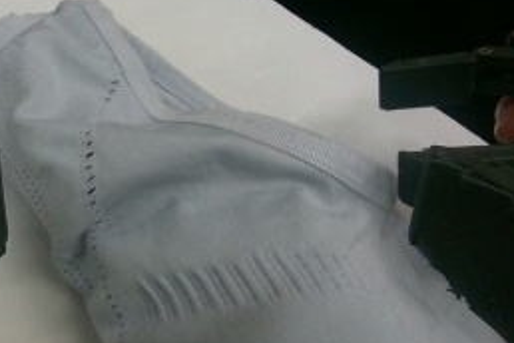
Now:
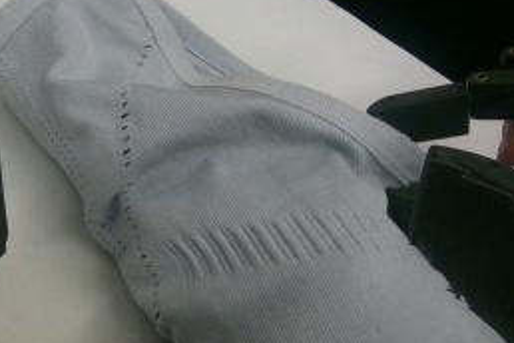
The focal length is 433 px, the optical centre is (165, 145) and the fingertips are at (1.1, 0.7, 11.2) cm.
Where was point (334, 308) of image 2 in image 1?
out of view
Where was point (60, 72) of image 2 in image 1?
[27, 111]
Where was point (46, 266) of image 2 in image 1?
[13, 308]
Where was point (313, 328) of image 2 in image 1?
out of view
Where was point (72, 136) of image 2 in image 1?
[38, 175]
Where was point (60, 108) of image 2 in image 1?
[26, 147]
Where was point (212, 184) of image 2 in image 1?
[176, 223]
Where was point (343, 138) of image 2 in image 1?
[310, 171]
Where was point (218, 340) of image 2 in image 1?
out of view
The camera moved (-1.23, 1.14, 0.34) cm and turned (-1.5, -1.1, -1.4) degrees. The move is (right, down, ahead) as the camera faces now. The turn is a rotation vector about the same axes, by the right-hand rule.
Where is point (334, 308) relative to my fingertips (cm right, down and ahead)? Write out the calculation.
Match in image 1: out of view, so can't triangulate
Estimated depth ≈ 12.4 cm
Right of the camera = (x − centre x) × depth / focal length = (334 − 165) × 12.4 / 433 = 4.8 cm
Down from the camera = (y − centre y) × depth / focal length = (308 − 145) × 12.4 / 433 = 4.7 cm
Offset = (right, down, depth) − fingertips = (4.8, 4.7, 12.4) − (1.1, 0.7, 11.2) = (3.7, 4.0, 1.2) cm
Between the fingers? no
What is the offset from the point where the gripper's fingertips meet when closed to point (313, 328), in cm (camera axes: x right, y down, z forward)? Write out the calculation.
Match in image 1: out of view, so can't triangulate
Estimated depth ≈ 12.3 cm
Right of the camera = (x − centre x) × depth / focal length = (313 − 165) × 12.3 / 433 = 4.2 cm
Down from the camera = (y − centre y) × depth / focal length = (328 − 145) × 12.3 / 433 = 5.2 cm
Offset = (right, down, depth) − fingertips = (4.2, 5.2, 12.3) − (1.1, 0.7, 11.2) = (3.1, 4.5, 1.1) cm
Between the fingers? no
